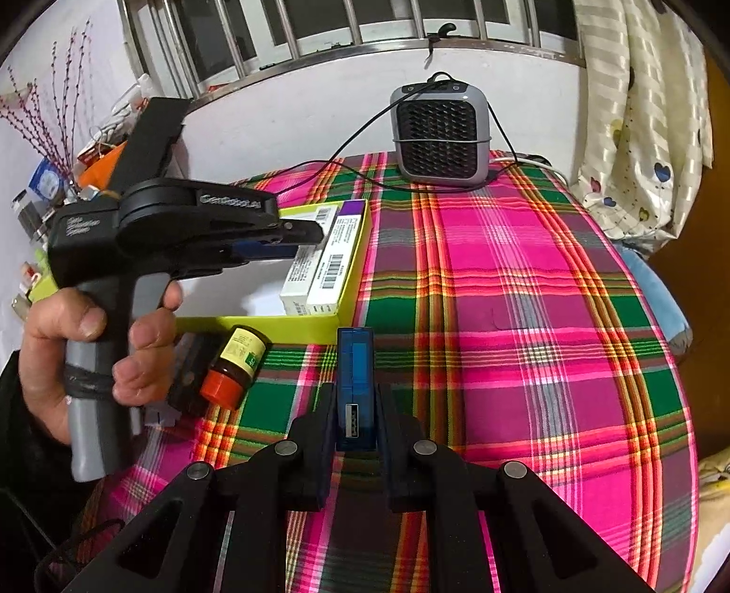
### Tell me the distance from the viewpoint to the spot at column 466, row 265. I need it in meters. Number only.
0.237

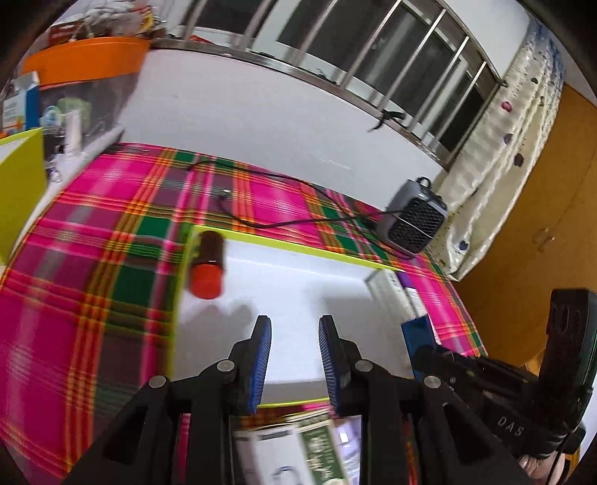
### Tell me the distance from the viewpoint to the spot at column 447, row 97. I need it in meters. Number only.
0.556

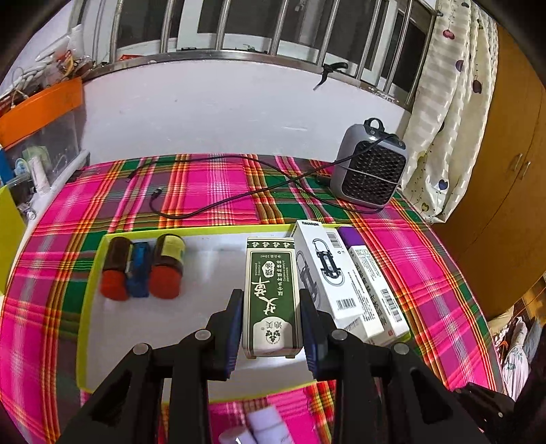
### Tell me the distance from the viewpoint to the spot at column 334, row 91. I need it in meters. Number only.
0.485

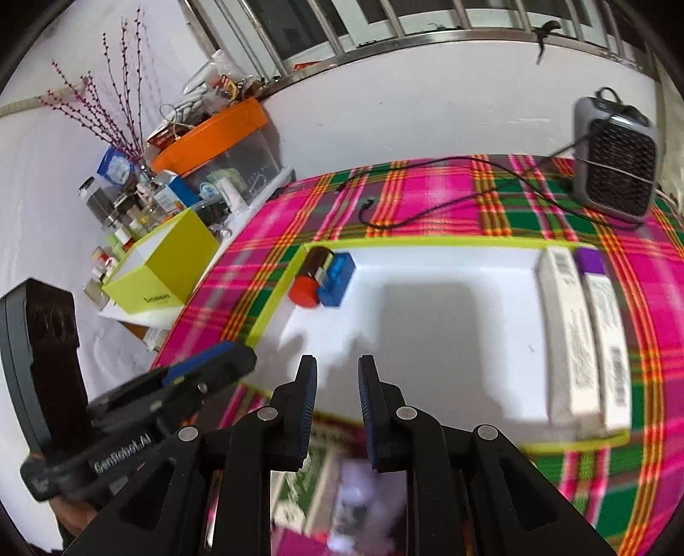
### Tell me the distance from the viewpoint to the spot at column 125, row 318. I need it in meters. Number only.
0.482

